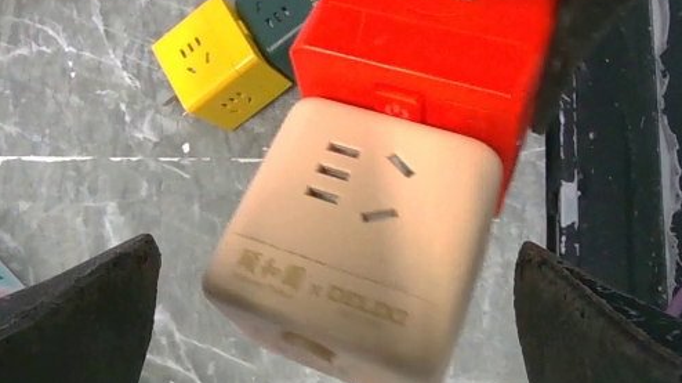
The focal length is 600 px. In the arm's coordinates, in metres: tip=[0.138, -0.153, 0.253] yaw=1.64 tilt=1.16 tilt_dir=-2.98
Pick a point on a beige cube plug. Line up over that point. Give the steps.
Beige cube plug: at (355, 242)
Going straight down, the gripper lands at: (335, 251)
Gap right in the picture ≈ 0.008 m
Gap up in the picture ≈ -0.001 m
Picture right, in the arm's axes = (cos(yaw), sin(yaw)) = (cos(1.64), sin(1.64)) = (-0.069, 0.998)
Picture up, in the arm's axes = (-sin(yaw), cos(yaw)) = (-0.998, -0.069)
Move = gap right × picture right + gap up × picture up = 0.008 × (-0.069, 0.998) + (-0.001) × (-0.998, -0.069) = (0.000, 0.008) m
Target = tip + move = (0.138, -0.153) + (0.000, 0.008) = (0.138, -0.145) m
Distance to move = √(0.000² + 0.008²) = 0.008 m
Already lined up (within 0.02 m)? 0.008 < 0.02, so yes
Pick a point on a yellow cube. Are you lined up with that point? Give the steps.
Yellow cube: at (217, 61)
Going straight down, the gripper lands at: (335, 251)
Gap right in the picture ≈ -0.124 m
Gap up in the picture ≈ 0.149 m
Picture right, in the arm's axes = (cos(yaw), sin(yaw)) = (cos(1.64), sin(1.64)) = (-0.069, 0.998)
Picture up, in the arm's axes = (-sin(yaw), cos(yaw)) = (-0.998, -0.069)
Move = gap right × picture right + gap up × picture up = -0.124 × (-0.069, 0.998) + 0.149 × (-0.998, -0.069) = (-0.140, -0.134) m
Target = tip + move = (0.138, -0.153) + (-0.140, -0.134) = (-0.002, -0.287) m
Distance to move = √((-0.140)² + (-0.134)²) = 0.194 m
Lined up (within 0.02 m)? 0.194 ≥ 0.02, so no
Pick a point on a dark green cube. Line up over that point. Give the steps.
Dark green cube: at (276, 6)
Going straight down, the gripper lands at: (335, 251)
Gap right in the picture ≈ -0.088 m
Gap up in the picture ≈ 0.187 m
Picture right, in the arm's axes = (cos(yaw), sin(yaw)) = (cos(1.64), sin(1.64)) = (-0.069, 0.998)
Picture up, in the arm's axes = (-sin(yaw), cos(yaw)) = (-0.998, -0.069)
Move = gap right × picture right + gap up × picture up = -0.088 × (-0.069, 0.998) + 0.187 × (-0.998, -0.069) = (-0.181, -0.101) m
Target = tip + move = (0.138, -0.153) + (-0.181, -0.101) = (-0.043, -0.254) m
Distance to move = √((-0.181)² + (-0.101)²) = 0.207 m
Already lined up (within 0.02 m)? 0.207 ≥ 0.02, so no
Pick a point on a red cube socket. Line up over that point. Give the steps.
Red cube socket: at (431, 20)
Going straight down, the gripper lands at: (335, 251)
Gap right in the picture ≈ 0.026 m
Gap up in the picture ≈ 0.054 m
Picture right, in the arm's axes = (cos(yaw), sin(yaw)) = (cos(1.64), sin(1.64)) = (-0.069, 0.998)
Picture up, in the arm's axes = (-sin(yaw), cos(yaw)) = (-0.998, -0.069)
Move = gap right × picture right + gap up × picture up = 0.026 × (-0.069, 0.998) + 0.054 × (-0.998, -0.069) = (-0.056, 0.022) m
Target = tip + move = (0.138, -0.153) + (-0.056, 0.022) = (0.082, -0.131) m
Distance to move = √((-0.056)² + 0.022²) = 0.060 m
Already lined up (within 0.02 m)? 0.060 ≥ 0.02, so no
